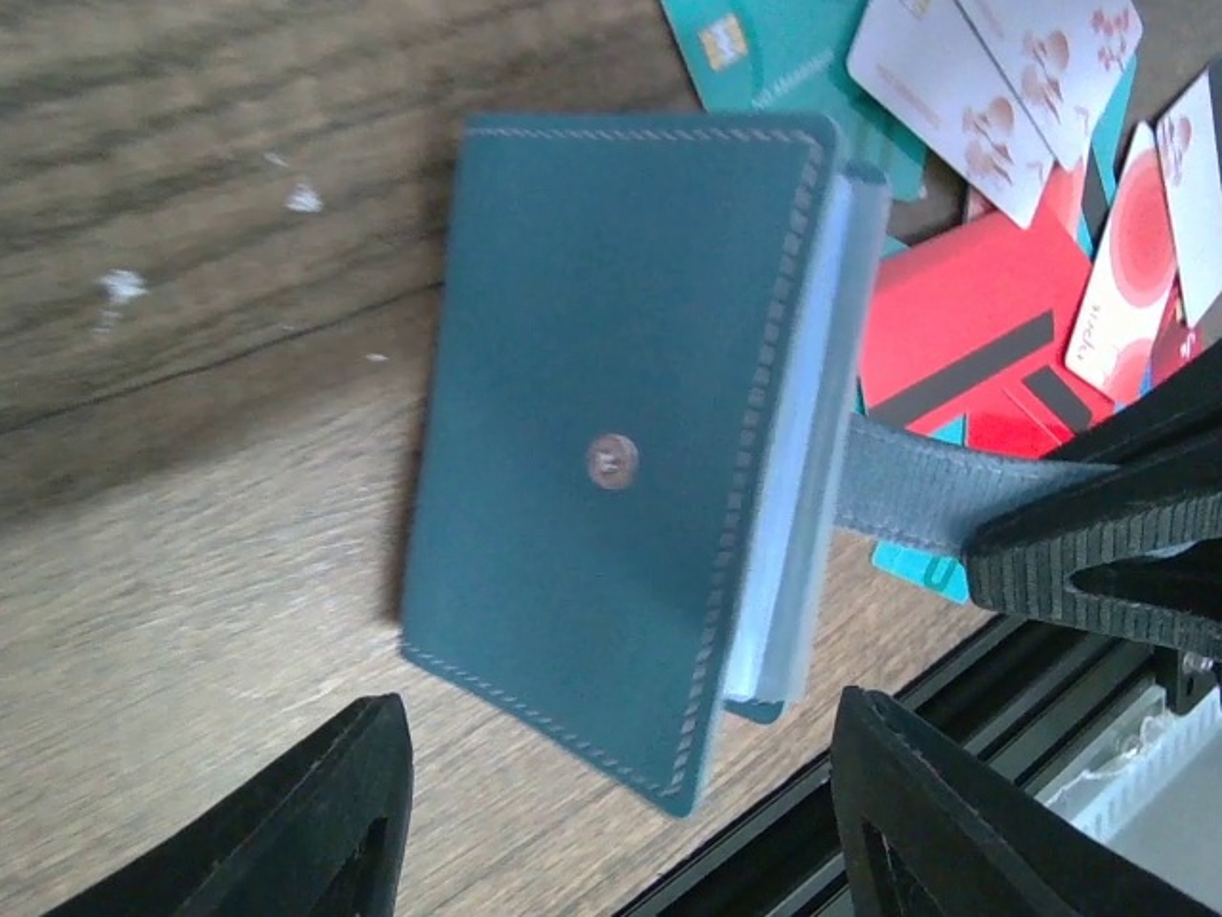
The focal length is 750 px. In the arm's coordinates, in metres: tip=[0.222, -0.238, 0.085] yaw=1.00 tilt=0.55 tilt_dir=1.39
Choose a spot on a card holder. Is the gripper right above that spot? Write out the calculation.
Card holder: at (634, 285)
Where the gripper would land: (500, 611)
Gap right in the image ~ 0.019 m
Gap up in the image ~ 0.056 m
Image right, in the arm's axes = (cos(yaw), sin(yaw)) = (cos(1.00), sin(1.00)) = (0.540, 0.841)
Image up, in the arm's axes = (-sin(yaw), cos(yaw)) = (-0.841, 0.540)
Move = gap right * image right + gap up * image up = 0.019 * (0.540, 0.841) + 0.056 * (-0.841, 0.540) = (-0.037, 0.046) m
Goal = tip + move = (0.222, -0.238) + (-0.037, 0.046) = (0.185, -0.192) m
Distance to move = sqrt((-0.037)**2 + 0.046**2) = 0.059 m
Lined up (within 0.02 m)? 0.059 >= 0.02, so no
